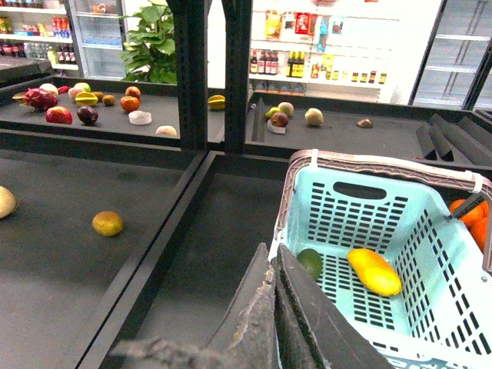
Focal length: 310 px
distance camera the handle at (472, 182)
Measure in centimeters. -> The depth is 40.6 cm.
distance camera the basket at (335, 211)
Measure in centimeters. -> The depth is 66.3 cm.
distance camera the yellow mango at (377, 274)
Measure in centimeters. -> The depth is 58.8 cm.
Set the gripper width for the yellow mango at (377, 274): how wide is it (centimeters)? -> 6.6 cm
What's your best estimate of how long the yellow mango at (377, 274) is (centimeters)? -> About 11.6 cm, I think.
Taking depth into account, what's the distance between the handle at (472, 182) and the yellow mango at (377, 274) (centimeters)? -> That's roughly 25.6 cm.
